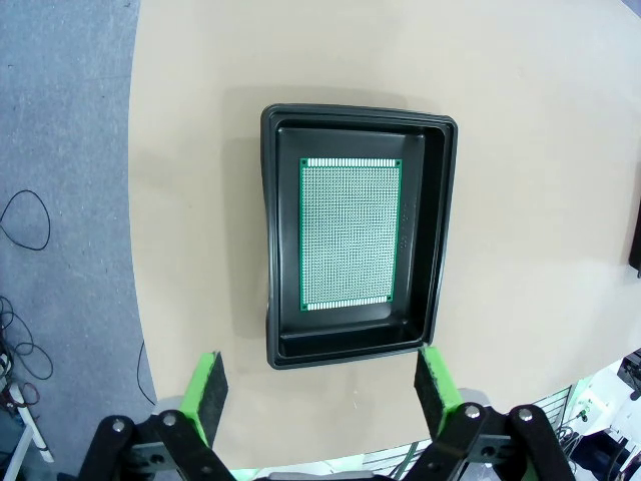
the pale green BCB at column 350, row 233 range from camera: 27.2 cm
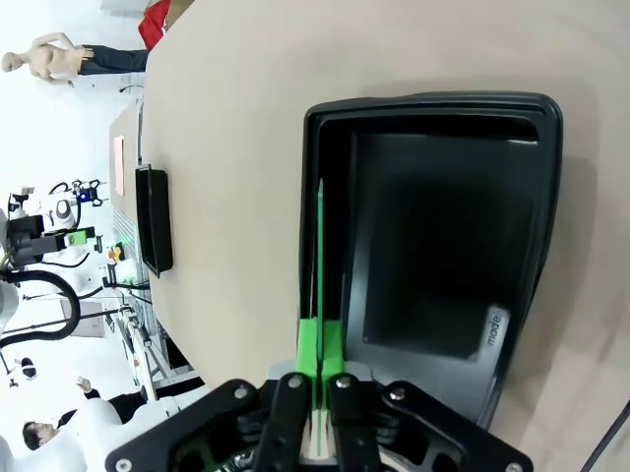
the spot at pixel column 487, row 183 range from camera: 14.9 cm
